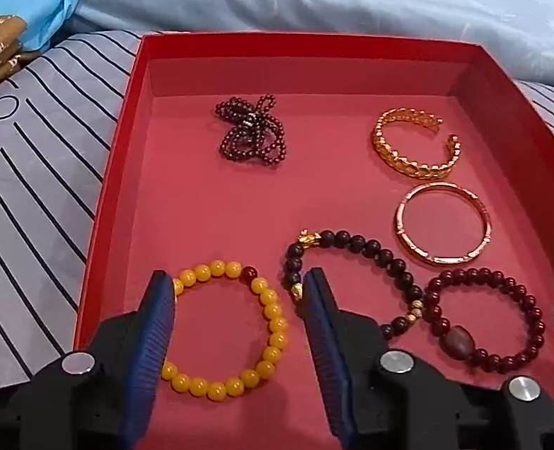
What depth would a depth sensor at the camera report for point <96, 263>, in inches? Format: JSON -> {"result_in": 5.9}
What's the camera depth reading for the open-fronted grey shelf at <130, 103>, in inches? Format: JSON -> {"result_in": null}
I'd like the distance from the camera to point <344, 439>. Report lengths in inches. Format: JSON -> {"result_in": 2.9}
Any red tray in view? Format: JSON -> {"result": true}
